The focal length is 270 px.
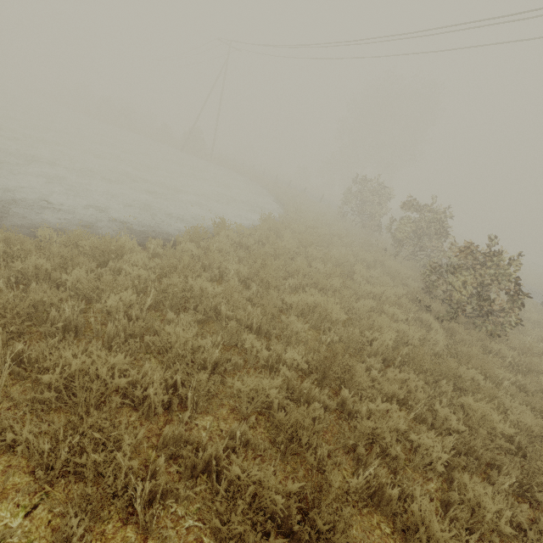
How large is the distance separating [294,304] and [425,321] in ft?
13.5

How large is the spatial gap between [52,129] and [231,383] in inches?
982

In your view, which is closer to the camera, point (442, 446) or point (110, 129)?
point (442, 446)

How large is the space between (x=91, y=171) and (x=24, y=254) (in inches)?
393

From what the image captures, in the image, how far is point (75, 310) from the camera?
11.5 ft

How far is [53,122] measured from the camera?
74.4 ft

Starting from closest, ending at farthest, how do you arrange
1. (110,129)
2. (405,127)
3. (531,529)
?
(531,529)
(110,129)
(405,127)

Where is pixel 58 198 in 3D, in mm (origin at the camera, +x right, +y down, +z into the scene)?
(-6217, -2147, 7941)

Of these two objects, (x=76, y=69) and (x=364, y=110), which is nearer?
(x=364, y=110)

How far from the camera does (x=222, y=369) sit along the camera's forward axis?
3.73 metres

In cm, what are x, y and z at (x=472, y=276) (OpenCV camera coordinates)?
(511, 12, 691)

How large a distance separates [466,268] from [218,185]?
16.6m

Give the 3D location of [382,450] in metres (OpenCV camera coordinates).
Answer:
(1.33, 2.15, 3.25)

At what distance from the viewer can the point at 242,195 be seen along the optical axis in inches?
748

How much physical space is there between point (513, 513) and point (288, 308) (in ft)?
13.6

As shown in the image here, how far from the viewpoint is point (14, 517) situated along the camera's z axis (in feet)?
6.48

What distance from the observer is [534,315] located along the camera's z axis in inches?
417

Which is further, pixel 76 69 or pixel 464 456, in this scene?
pixel 76 69

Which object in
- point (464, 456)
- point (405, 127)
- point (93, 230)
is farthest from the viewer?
point (405, 127)

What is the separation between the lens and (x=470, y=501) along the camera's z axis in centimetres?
284

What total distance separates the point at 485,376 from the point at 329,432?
4100 millimetres
